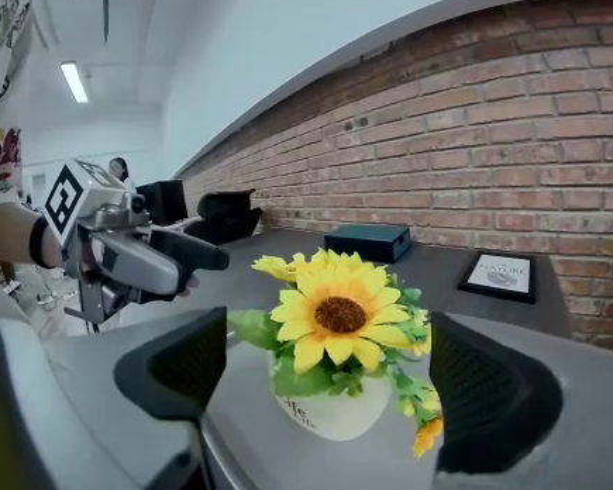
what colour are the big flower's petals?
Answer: Yellow
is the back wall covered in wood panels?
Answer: No, it's brick.
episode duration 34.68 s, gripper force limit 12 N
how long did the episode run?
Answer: 34.68 s
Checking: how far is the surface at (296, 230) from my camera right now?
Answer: Approximately 1.110 m
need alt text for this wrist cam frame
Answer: A gripper's black fingers on either side of a potted artificial sunflower on a grey table by a brick wall.
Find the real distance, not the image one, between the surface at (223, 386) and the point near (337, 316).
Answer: Approximately 0.225 m
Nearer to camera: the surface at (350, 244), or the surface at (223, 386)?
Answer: The surface at (223, 386)
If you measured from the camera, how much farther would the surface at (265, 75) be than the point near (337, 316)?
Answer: Approximately 0.626 m
